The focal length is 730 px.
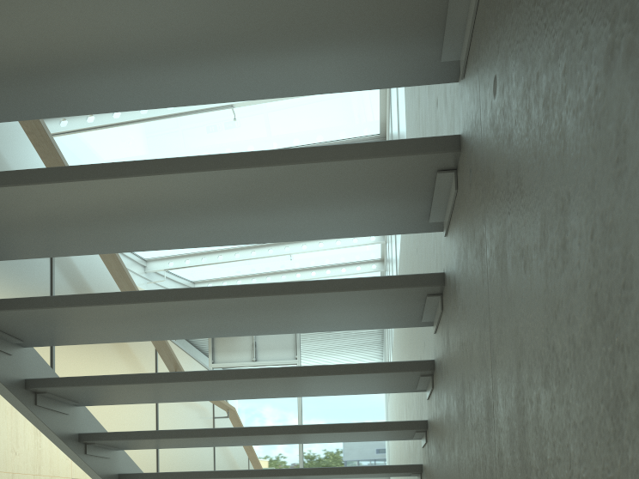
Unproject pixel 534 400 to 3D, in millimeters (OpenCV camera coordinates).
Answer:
(279, 203, 933)

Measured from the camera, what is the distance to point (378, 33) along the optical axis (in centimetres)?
164

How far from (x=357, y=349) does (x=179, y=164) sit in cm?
1451

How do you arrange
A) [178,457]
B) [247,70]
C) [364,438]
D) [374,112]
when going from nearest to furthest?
[247,70] < [364,438] < [178,457] < [374,112]

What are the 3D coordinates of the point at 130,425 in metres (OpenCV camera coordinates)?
(-1.02, 0.97, 3.80)

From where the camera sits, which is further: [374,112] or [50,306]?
[374,112]

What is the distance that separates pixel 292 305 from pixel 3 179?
2.88 feet

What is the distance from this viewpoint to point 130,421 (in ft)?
12.5

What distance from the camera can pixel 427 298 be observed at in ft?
7.38

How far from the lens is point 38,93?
5.85ft

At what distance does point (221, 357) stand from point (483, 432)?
15.3m

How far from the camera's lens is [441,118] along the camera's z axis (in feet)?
7.28

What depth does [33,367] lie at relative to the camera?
2.75 metres

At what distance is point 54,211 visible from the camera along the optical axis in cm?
198

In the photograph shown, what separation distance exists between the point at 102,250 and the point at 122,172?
0.50 meters

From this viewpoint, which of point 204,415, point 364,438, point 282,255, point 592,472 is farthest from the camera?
point 282,255

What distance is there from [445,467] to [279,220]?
2.94 ft

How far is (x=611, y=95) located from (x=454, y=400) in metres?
1.34

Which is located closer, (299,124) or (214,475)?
(214,475)

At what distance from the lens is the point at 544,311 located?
896 millimetres

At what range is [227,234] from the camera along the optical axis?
2.17 m

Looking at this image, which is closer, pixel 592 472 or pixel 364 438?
pixel 592 472

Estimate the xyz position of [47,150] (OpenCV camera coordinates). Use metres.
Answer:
(-1.03, -0.32, 2.95)
